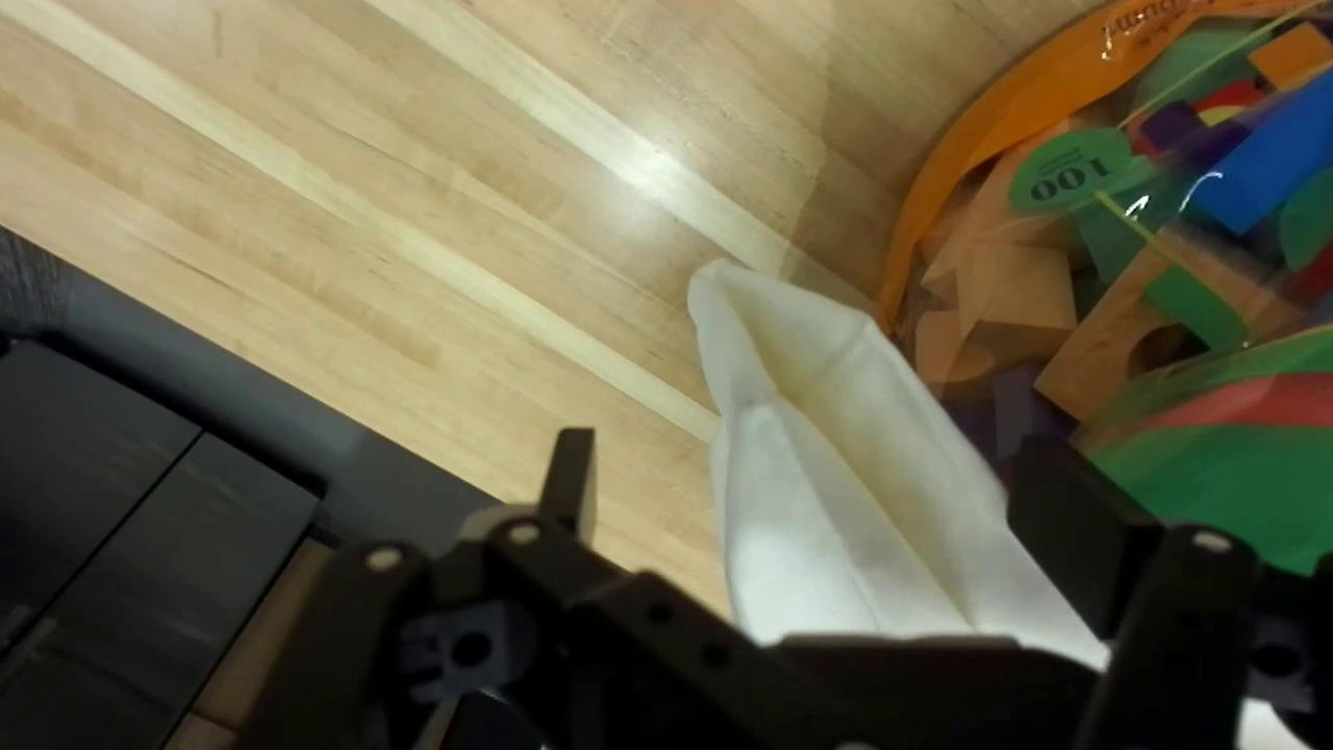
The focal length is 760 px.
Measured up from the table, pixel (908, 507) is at 241 mm.
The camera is 349 mm above the table.
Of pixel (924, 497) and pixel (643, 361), pixel (924, 497) is higher.
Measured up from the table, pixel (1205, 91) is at 70 mm.
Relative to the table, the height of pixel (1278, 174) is 123 mm.
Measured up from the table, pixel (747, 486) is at 238 mm.
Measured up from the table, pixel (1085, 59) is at 26 mm.
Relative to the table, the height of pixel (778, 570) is 251 mm.
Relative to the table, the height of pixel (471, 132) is 0 mm.
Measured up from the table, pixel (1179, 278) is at 124 mm.
